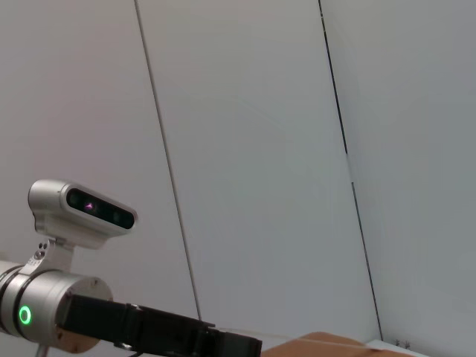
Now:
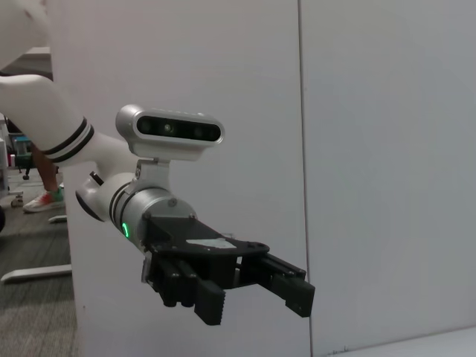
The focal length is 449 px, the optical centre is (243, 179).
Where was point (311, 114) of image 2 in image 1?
[178, 166]
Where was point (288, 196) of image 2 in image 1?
[167, 254]
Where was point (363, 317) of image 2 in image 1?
out of view
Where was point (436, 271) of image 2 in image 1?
[322, 301]
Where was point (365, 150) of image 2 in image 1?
[237, 194]
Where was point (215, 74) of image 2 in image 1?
[67, 137]
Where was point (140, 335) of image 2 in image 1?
out of view
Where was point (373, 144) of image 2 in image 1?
[243, 188]
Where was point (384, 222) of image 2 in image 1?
[266, 262]
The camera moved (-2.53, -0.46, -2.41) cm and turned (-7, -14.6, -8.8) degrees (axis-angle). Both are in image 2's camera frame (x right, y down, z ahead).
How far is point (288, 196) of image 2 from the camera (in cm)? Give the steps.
In image 1: (167, 254)
Lens distortion: small
With the camera's turn undone = (167, 254) rotated by (7, 14.6, 8.8) degrees = (276, 194)
Disparity in x = 276 − 288 = -12 px
Pixels from centre = 276 − 243 = 33 px
Depth = (focal length × move right − pixels from centre × move ahead) / disparity = (449 × (-2.53) − 33 × (-2.41)) / (-12) = (-1135.97 − (-79.53)) / (-12) = -1056.44 / (-12) = 88.0 cm
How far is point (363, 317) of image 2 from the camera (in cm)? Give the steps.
In image 1: out of view, so can't triangulate
Estimated depth ≈ 97.8 cm
